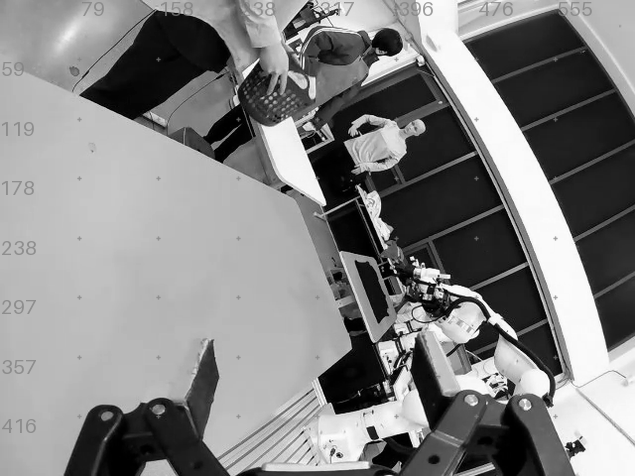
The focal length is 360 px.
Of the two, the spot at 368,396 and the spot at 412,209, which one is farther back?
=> The spot at 412,209.
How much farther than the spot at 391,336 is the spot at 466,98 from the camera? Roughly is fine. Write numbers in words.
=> Seven feet.
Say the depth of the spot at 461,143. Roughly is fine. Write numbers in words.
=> Sixteen feet.
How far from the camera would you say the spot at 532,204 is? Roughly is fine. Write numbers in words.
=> Fourteen feet.
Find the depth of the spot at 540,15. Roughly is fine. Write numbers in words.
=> Thirteen feet.
